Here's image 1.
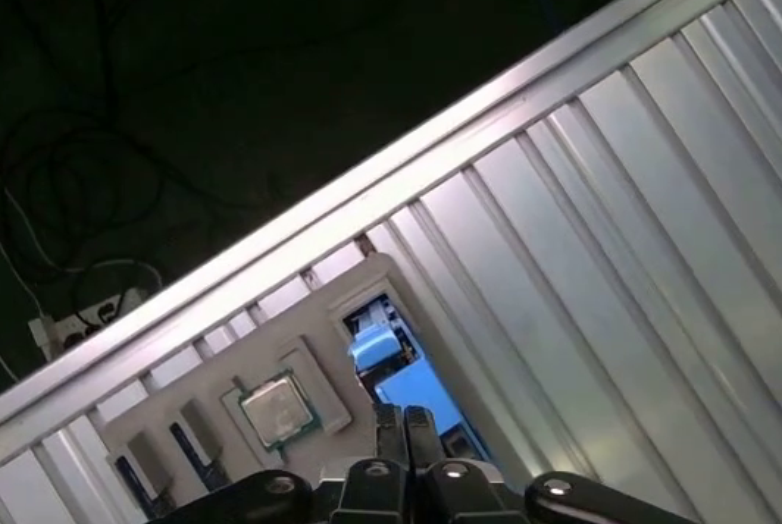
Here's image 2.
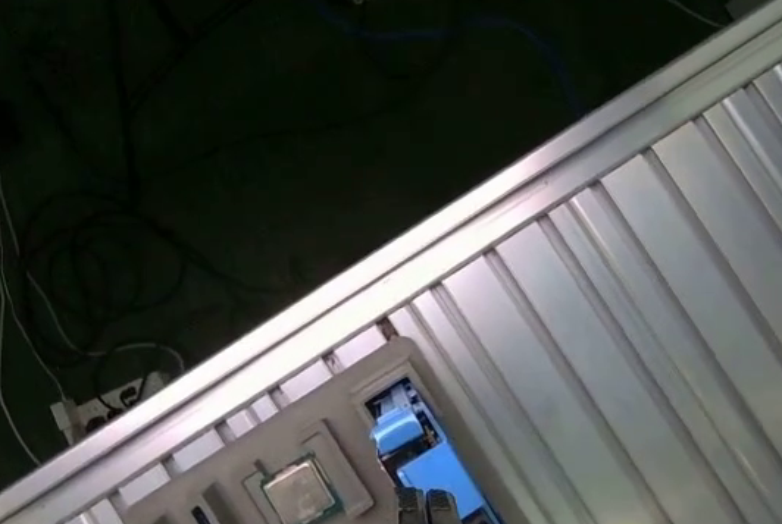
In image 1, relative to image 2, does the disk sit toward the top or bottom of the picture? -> top
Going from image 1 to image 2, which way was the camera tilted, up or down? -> up
